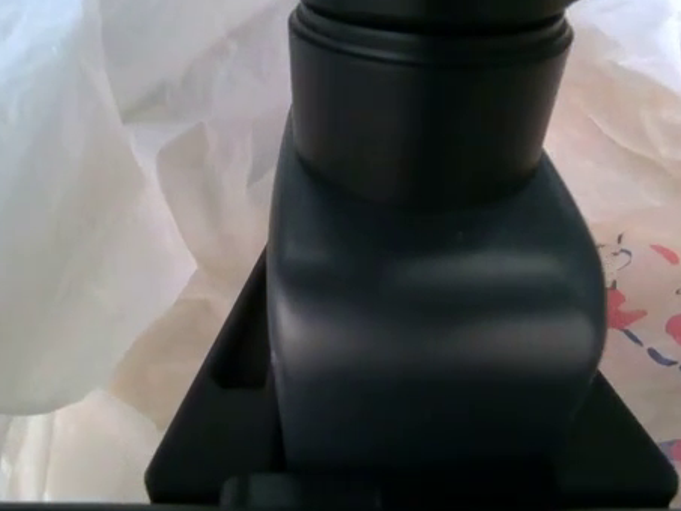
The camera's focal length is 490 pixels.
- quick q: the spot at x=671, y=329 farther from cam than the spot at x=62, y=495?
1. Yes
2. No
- 1
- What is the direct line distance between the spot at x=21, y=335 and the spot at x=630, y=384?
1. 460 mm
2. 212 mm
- 2
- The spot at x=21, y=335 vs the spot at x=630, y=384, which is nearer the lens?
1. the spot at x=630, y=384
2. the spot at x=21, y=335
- 2
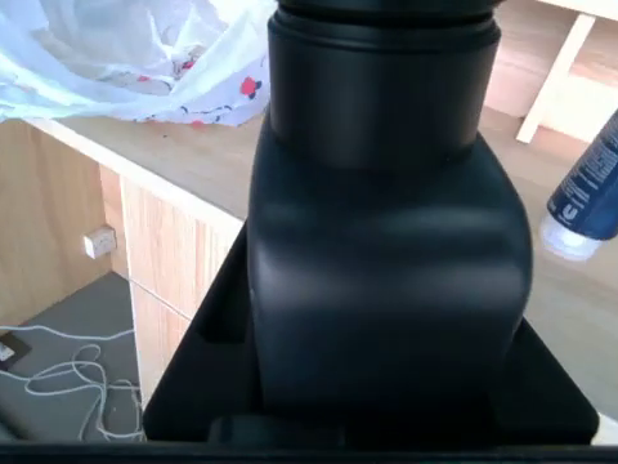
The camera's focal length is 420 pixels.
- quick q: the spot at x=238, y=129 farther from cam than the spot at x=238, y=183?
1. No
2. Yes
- 2
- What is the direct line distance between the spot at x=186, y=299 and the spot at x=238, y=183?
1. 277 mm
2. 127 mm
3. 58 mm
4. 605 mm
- 2
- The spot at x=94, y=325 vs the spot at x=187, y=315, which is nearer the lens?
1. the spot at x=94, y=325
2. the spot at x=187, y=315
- 2
